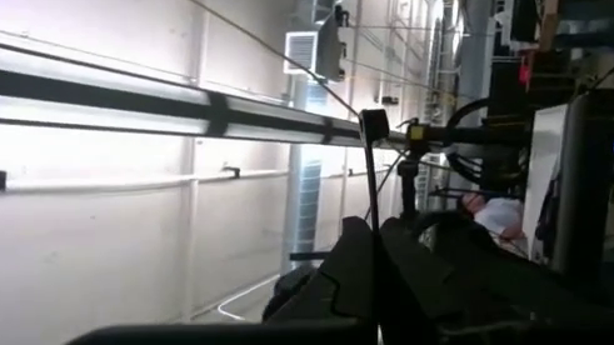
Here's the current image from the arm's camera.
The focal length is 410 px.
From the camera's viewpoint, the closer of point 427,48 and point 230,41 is point 230,41.
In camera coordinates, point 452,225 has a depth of 0.5 metres.
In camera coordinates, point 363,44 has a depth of 4.6 metres.
